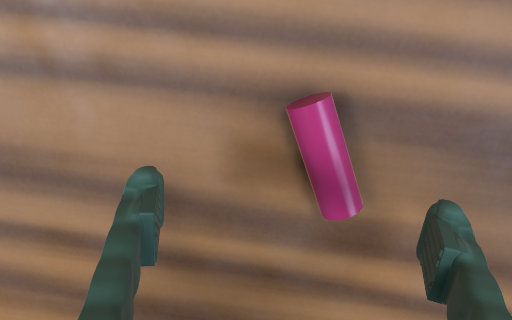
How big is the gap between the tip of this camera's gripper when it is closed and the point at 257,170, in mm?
55

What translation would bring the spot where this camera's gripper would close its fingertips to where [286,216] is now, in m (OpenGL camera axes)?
(0.003, -0.012, -0.059)

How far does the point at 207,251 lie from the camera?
0.25m

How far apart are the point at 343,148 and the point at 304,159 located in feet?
0.07

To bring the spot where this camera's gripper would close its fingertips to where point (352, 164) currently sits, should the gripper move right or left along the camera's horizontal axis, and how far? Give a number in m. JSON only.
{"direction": "right", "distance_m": 0.043}

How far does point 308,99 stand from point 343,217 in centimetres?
7.1

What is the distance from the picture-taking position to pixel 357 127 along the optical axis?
209mm

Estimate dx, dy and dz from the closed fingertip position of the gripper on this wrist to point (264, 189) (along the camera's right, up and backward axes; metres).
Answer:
(-0.012, 0.006, -0.054)

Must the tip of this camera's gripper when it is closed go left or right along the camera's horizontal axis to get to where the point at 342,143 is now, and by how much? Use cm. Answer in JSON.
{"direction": "right", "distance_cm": 3.0}

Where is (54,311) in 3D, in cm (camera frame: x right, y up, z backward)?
(-16.0, -12.0, -27.7)

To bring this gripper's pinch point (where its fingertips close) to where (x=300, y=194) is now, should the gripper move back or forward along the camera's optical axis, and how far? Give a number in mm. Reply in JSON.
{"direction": "forward", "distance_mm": 53}

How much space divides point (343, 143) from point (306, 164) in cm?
2.4

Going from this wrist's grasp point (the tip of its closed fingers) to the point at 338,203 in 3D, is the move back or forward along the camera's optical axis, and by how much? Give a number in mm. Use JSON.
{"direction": "forward", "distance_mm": 25}

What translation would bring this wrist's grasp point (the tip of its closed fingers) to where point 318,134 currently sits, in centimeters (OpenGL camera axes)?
(1.6, 3.9, -1.2)

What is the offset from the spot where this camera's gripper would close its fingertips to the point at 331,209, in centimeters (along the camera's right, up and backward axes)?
(2.6, -0.3, -2.8)

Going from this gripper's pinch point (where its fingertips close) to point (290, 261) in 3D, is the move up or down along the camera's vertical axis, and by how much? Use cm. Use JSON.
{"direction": "down", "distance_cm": 4.6}

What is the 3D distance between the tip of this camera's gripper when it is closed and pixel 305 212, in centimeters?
6.0

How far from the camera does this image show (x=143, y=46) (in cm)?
20.2

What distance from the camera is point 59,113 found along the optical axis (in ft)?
0.72

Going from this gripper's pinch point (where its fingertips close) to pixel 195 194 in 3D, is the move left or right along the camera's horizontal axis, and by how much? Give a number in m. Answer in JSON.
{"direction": "left", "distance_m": 0.058}
